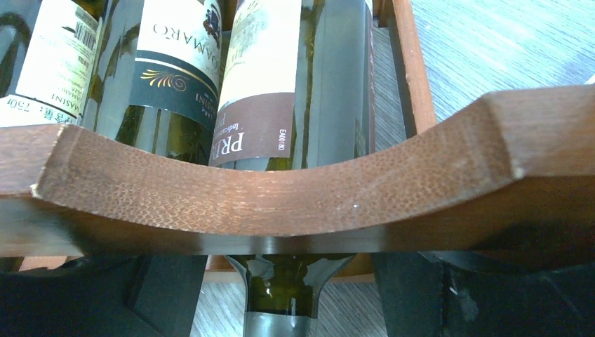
Q: Is the gap between the gripper fingertips and the green labelled bottle at (154, 91) larger than 60 mm, measured in a straight line?
A: yes
Q: Quick one: left or right to back the gripper off from the scalloped rail at (482, 186)?
A: left
Q: Seen from the camera, does the scalloped rail at (482, 186) appear closer or farther than the green labelled bottle at (154, 91)?
A: closer
